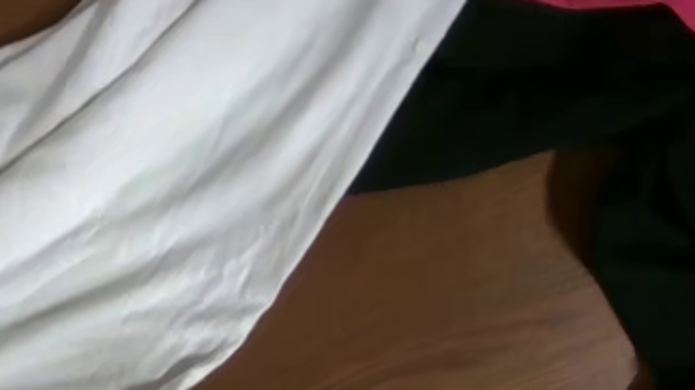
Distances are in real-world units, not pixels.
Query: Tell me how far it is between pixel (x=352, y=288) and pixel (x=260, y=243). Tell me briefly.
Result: Somewhere around 2.2 inches.
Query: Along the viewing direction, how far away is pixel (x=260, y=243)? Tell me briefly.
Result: It's about 14.8 inches away.
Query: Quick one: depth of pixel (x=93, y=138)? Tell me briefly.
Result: It's 14.7 inches away.
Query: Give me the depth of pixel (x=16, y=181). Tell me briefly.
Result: The depth is 15.1 inches.
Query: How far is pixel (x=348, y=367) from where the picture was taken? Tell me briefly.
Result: Around 14.8 inches.
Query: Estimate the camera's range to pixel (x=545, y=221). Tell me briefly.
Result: The depth is 14.2 inches.
